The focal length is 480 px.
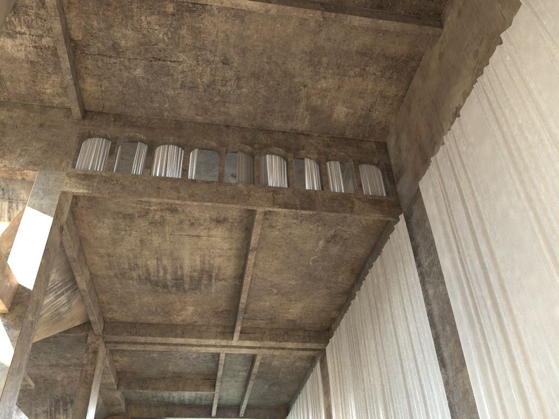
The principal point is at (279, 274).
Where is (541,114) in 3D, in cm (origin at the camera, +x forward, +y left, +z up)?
(680, -372, 227)

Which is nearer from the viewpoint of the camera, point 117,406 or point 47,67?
point 47,67

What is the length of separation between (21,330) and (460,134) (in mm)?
8874

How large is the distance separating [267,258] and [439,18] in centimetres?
734

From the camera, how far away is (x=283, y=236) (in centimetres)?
1318

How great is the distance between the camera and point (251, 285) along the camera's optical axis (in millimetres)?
15212

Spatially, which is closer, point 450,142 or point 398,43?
point 450,142

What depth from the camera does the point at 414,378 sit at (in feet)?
33.6

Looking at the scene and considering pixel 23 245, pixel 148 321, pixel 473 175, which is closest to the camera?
pixel 473 175

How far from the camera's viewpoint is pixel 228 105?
39.9ft

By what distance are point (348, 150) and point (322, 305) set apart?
5663 millimetres

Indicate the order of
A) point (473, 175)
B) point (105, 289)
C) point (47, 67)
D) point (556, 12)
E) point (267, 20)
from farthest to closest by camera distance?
1. point (105, 289)
2. point (47, 67)
3. point (267, 20)
4. point (473, 175)
5. point (556, 12)

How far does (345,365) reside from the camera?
599 inches

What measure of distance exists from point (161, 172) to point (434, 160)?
6404mm

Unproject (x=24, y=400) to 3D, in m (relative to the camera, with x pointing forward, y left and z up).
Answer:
(19.83, 10.52, -5.23)

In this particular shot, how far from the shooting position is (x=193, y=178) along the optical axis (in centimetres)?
1191

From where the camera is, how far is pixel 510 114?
7.46m

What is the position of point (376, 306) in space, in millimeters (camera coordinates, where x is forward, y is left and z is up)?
(12834, -2607, -871)

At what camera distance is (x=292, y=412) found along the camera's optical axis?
75.7 ft

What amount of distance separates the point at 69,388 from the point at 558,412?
1871cm

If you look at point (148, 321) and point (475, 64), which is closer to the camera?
point (475, 64)

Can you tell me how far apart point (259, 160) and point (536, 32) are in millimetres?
6706

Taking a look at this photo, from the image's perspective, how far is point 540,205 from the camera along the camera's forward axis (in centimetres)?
666
